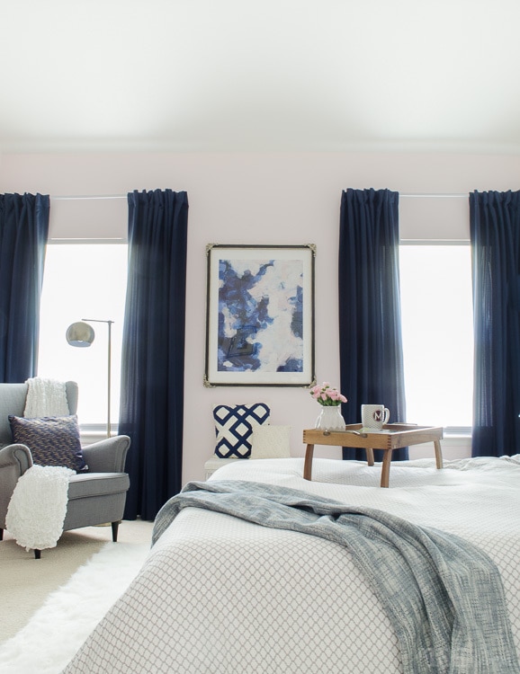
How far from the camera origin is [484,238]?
5.00 metres

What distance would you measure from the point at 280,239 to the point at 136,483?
7.72ft

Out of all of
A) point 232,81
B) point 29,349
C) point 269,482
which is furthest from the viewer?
point 29,349

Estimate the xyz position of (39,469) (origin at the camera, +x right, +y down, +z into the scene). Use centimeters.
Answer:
(-136, 82, 363)

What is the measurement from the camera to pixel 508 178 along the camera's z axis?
16.8ft

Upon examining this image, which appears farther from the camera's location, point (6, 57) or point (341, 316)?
point (341, 316)

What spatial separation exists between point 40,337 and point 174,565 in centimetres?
412

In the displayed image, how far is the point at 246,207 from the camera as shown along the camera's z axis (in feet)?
16.7

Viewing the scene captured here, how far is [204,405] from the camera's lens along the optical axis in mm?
4922

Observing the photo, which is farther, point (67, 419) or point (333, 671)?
point (67, 419)

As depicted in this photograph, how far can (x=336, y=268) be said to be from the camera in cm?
504

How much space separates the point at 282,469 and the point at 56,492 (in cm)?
169

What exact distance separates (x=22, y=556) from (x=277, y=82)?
11.6 feet

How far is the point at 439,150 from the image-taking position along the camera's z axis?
5086mm

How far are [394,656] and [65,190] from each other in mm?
4792

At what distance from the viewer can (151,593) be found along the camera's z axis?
134cm

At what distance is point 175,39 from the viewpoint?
3.77m

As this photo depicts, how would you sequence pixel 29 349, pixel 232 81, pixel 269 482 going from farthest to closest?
1. pixel 29 349
2. pixel 232 81
3. pixel 269 482

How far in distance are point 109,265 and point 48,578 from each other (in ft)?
9.29

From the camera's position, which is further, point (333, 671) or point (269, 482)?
point (269, 482)

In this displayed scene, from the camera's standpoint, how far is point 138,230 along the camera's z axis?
5004 millimetres

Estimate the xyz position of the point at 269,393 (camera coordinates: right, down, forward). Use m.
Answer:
(0.08, 0.47, 4.91)

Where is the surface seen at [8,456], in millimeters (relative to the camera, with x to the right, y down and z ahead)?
(-1538, 735, 3611)
